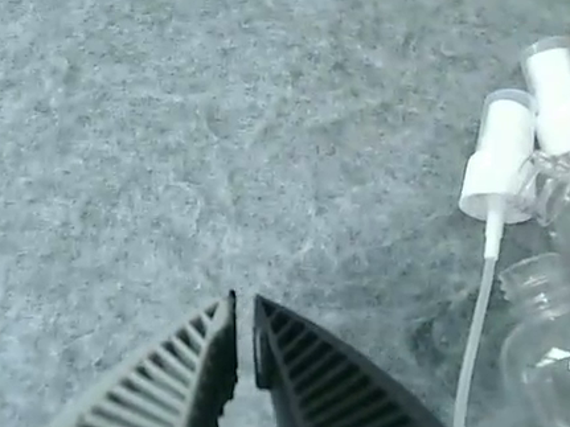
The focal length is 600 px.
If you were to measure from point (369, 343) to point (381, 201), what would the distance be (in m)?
0.044

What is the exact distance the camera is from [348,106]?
19.7 centimetres

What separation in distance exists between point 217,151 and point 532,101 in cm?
10.2

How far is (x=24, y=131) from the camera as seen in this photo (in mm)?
205

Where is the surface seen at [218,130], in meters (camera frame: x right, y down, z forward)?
(-0.022, -0.028, 0.198)

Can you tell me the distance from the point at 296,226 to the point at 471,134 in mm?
64

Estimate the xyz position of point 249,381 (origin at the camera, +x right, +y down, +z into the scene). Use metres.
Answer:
(-0.010, 0.048, 0.170)

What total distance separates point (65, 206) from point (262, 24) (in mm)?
92

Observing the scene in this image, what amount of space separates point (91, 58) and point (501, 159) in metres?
0.143

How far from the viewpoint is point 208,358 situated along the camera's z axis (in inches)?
4.27

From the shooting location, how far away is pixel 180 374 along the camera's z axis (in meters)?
0.103

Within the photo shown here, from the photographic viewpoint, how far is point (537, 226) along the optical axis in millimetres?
178

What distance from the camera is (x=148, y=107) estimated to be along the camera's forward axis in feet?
0.669

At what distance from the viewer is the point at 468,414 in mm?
163

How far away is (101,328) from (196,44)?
0.102 m

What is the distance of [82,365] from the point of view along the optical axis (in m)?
0.177

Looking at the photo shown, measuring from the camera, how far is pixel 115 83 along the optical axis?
0.209m

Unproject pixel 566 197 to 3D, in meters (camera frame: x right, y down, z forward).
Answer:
(0.086, -0.005, 0.179)
